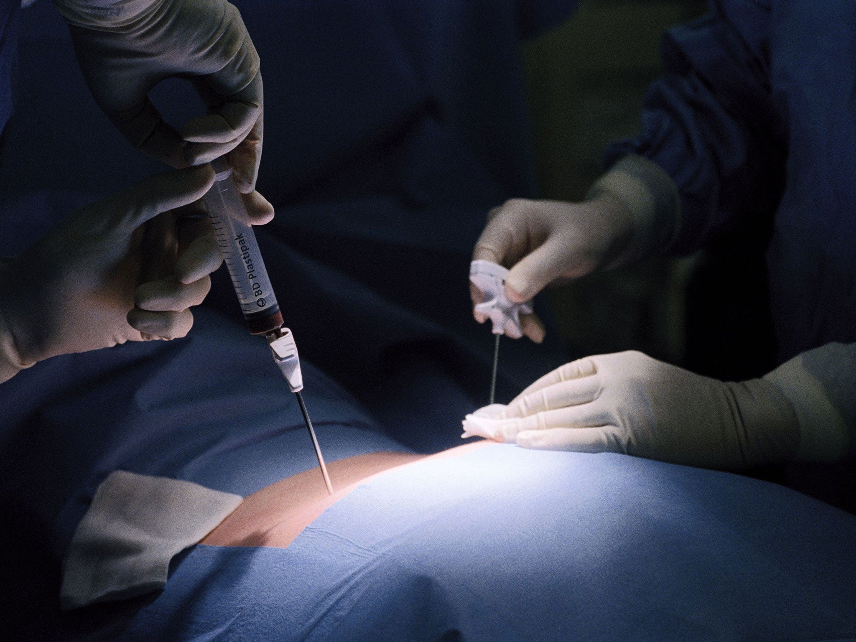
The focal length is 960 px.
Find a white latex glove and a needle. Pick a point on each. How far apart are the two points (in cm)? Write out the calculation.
White latex glove: pixel (646, 413), depth ≈ 48.1 cm
Needle: pixel (315, 442), depth ≈ 47.6 cm
Offset across the image ≈ 16.6 cm
Depth offset = 48.1 − 47.6 = 0.5 cm
Straight-line distance = √(offset across the image² + depth offset²) = √(16.6² + 0.5²) = 16.6 cm
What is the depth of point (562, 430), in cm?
48.0
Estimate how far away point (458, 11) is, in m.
0.650
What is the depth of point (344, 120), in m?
0.615
